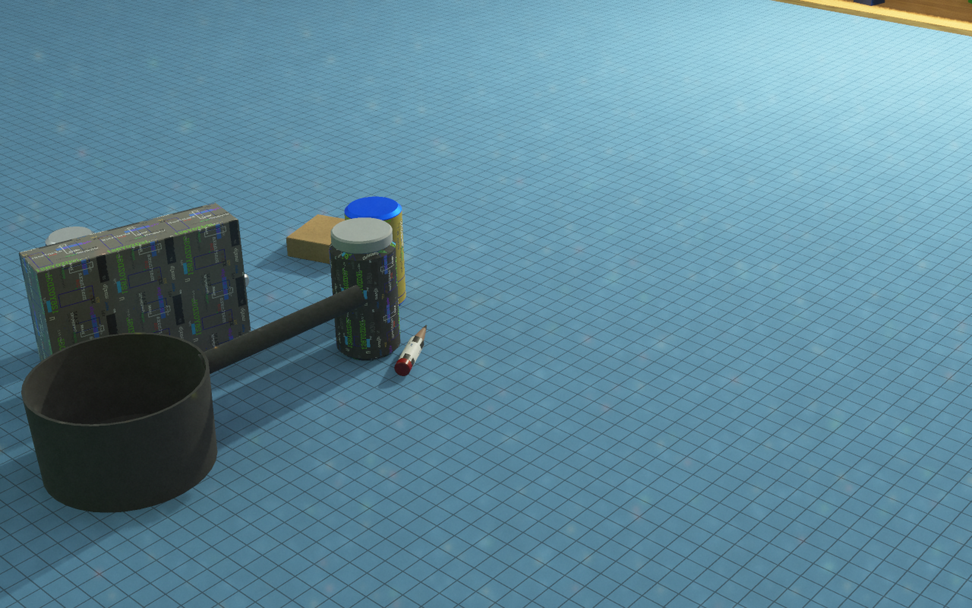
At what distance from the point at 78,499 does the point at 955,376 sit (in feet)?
2.936

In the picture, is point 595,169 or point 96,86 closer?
point 595,169

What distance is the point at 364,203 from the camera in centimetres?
148.8

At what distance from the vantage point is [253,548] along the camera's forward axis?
112.2 cm

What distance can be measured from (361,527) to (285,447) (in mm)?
155

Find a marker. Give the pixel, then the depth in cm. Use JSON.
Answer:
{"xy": [410, 353], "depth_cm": 138.8}

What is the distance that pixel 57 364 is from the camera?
1243 mm

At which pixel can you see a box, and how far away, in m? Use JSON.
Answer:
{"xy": [141, 282], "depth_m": 1.325}

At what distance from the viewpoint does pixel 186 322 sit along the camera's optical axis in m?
1.373

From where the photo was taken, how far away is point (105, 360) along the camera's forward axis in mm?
1277

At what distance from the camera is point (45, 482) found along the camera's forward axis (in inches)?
46.95

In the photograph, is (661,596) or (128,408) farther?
(128,408)

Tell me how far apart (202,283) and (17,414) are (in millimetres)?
229

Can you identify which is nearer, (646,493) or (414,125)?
(646,493)

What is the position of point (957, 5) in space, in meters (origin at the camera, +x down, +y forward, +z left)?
(-0.614, 2.650, -0.971)

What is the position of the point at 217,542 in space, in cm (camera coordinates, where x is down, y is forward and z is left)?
(20.9, 113.0, 23.6)

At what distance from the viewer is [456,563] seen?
3.609 ft

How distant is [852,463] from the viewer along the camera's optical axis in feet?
4.013

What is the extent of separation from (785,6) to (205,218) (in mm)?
1718
